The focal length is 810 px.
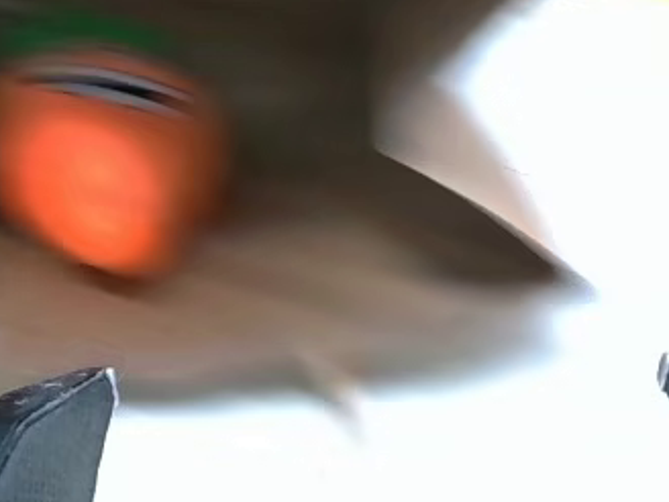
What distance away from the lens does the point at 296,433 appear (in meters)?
0.20

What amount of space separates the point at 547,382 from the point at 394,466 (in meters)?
0.05

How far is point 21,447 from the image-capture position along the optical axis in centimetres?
7.2

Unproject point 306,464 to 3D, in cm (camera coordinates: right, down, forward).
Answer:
(-0.7, 5.1, 19.1)

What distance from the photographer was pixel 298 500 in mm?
183

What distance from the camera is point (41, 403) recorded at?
0.08 metres

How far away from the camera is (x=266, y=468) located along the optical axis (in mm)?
189

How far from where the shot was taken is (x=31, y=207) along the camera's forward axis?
0.22 m

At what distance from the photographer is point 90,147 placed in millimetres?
213

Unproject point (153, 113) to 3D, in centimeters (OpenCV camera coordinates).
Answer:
(-4.9, -3.7, 22.0)

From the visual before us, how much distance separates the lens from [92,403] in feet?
0.31

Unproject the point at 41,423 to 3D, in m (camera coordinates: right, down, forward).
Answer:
(-0.029, 0.017, 0.078)

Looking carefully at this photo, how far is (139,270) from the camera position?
8.62 inches
